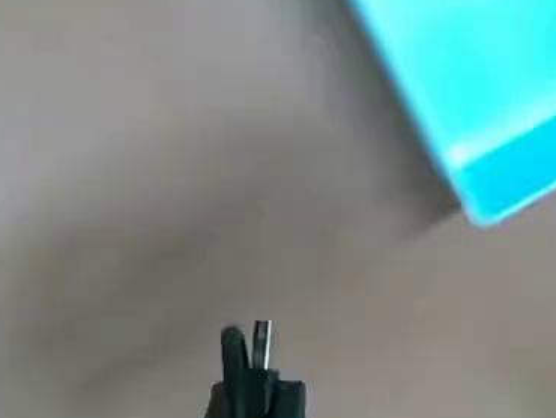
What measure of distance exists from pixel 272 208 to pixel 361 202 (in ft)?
0.25

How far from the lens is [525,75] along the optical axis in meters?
0.46

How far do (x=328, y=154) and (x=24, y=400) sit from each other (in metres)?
0.35

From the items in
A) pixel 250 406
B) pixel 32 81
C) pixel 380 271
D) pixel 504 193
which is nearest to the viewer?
pixel 250 406

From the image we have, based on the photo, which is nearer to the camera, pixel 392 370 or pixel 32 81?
pixel 32 81

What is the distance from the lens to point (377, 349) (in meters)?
0.53

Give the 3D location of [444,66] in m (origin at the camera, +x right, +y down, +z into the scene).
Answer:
(0.132, -0.112, 0.455)

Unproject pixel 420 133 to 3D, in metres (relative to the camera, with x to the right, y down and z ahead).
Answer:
(0.117, -0.062, 0.475)

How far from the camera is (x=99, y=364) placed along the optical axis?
0.52 metres

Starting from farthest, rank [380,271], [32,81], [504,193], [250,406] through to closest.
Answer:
[380,271] → [32,81] → [504,193] → [250,406]

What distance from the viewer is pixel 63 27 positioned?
0.45 m

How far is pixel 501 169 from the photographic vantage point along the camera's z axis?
0.45 m

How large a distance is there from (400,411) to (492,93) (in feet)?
0.99

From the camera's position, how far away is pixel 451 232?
0.50 m

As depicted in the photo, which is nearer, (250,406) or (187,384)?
(250,406)

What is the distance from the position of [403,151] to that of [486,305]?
16.5 cm

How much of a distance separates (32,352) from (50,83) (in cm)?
23.5

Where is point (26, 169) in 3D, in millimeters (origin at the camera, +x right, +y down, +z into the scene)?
(-203, -32, 473)

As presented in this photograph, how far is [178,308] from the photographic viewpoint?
51.1 cm

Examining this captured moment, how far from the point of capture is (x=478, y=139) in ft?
1.55

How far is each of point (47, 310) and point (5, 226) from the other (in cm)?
8.1

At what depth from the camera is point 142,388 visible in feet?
1.74

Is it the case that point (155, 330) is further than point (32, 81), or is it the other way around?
point (155, 330)
